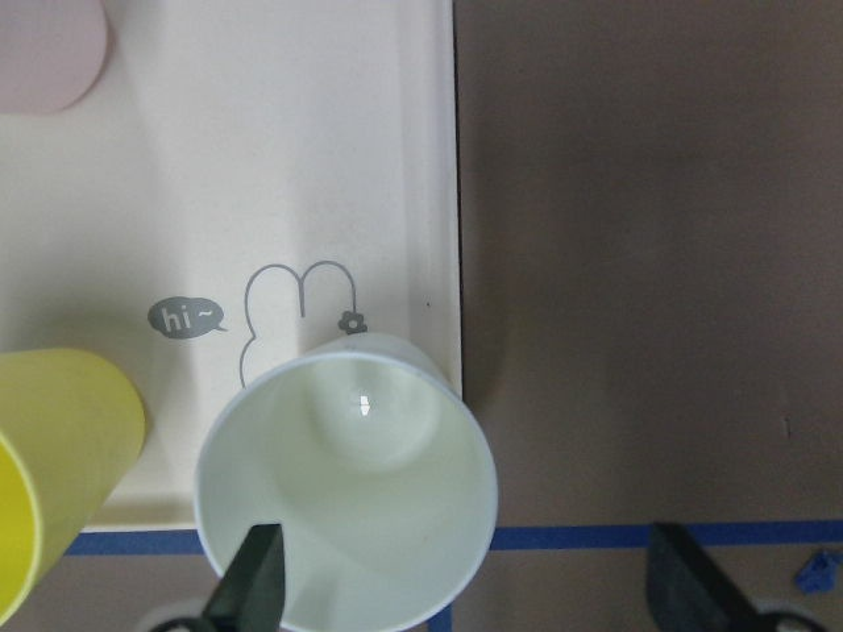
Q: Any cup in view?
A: yes
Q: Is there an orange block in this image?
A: no
